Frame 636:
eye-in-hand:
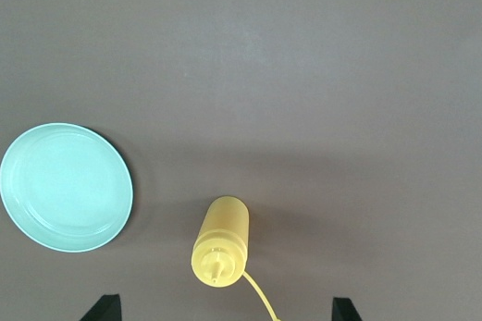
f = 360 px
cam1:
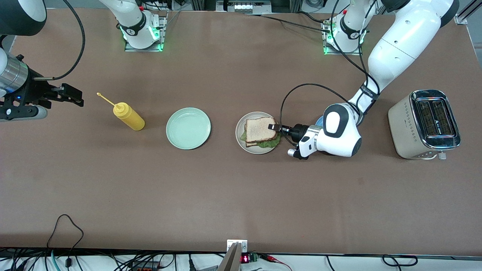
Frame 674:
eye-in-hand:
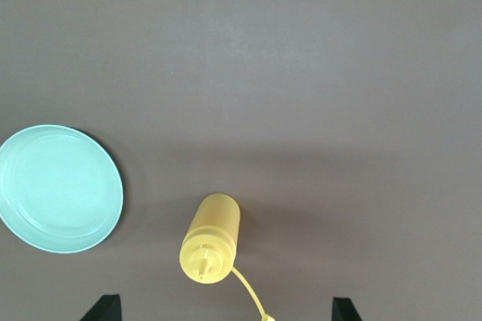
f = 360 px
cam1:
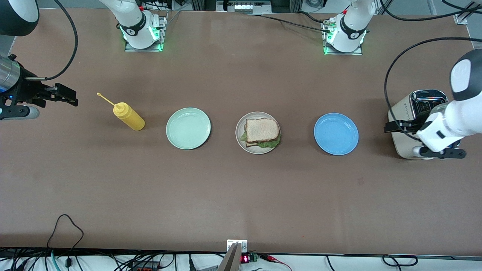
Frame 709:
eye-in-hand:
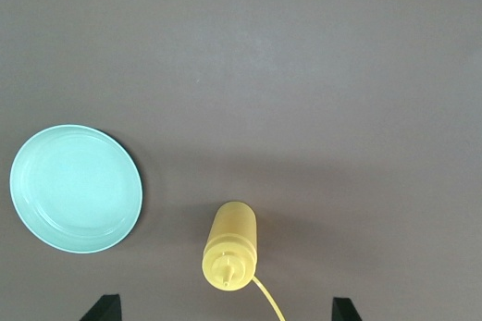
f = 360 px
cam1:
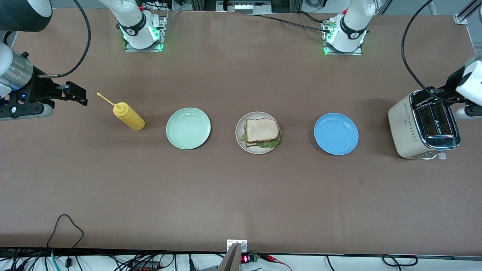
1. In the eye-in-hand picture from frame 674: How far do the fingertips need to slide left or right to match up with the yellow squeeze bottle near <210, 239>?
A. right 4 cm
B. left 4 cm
B
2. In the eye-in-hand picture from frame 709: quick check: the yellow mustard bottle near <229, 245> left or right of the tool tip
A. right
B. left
B
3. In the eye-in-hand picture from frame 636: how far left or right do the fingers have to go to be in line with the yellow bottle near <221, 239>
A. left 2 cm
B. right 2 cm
A
